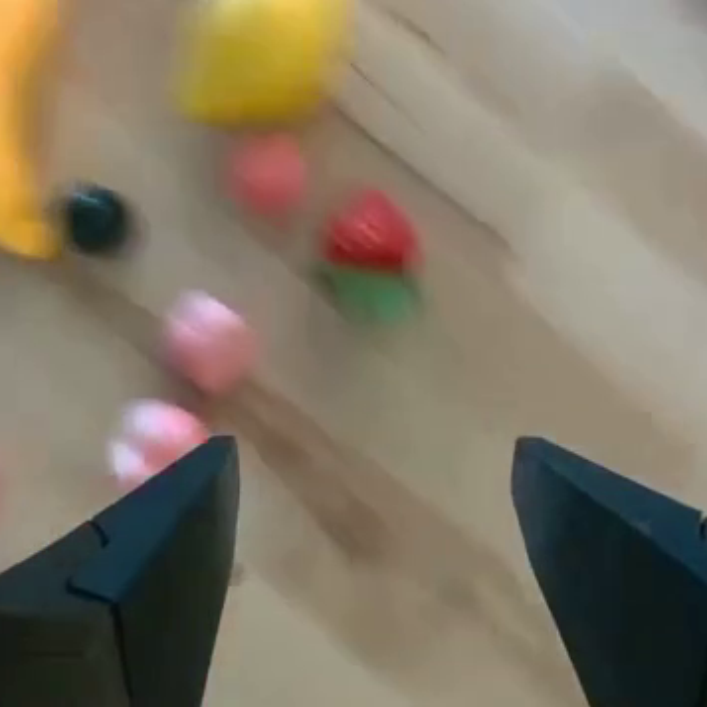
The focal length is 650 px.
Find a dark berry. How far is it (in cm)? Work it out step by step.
Position in the image: (94, 218)
Edge pixels: (96, 185), (96, 256)
Size in pixels = 256 − 185 = 71 px
Real size ≈ 2.4 cm
Depth = focal length × real size ÷ size in pixels = 650 × 2.4 ÷ 71 = 22.0 cm
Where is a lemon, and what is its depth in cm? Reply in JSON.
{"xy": [262, 52], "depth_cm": 19.4}
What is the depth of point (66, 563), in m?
0.064
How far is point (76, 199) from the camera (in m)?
0.207
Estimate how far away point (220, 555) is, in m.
0.091
